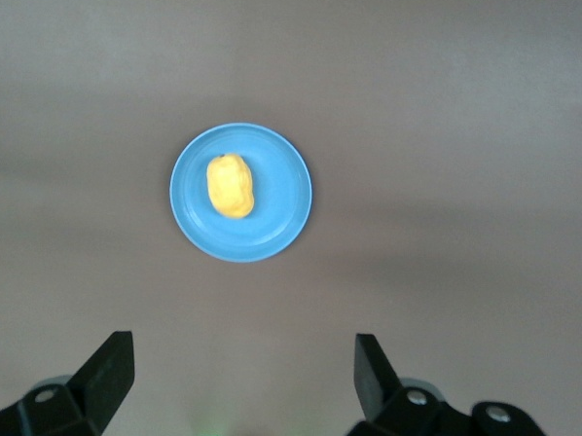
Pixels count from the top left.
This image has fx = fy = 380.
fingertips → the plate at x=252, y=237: 39.5 centimeters
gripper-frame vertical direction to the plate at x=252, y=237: down
